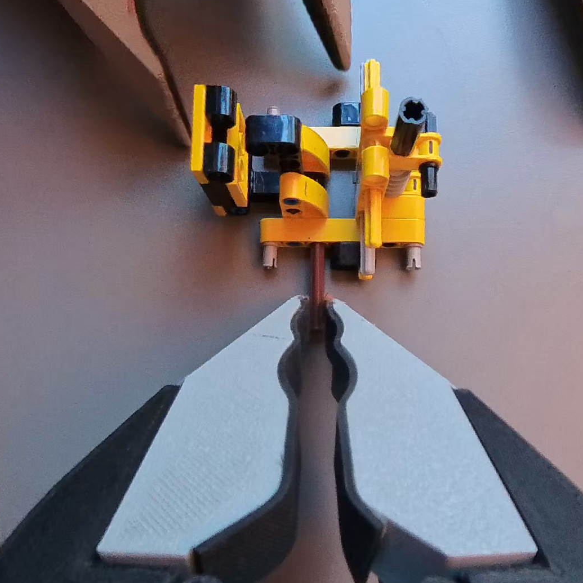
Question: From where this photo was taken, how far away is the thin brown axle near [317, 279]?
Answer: Approximately 6.0 in.

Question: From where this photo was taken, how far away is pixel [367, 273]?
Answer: Approximately 5.7 in.

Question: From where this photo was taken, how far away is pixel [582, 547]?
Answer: Approximately 2.3 in.

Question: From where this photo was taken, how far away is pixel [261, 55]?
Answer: Approximately 7.0 in.

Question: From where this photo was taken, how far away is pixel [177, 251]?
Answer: Approximately 6.5 in.

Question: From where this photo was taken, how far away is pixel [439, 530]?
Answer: Approximately 2.4 in.

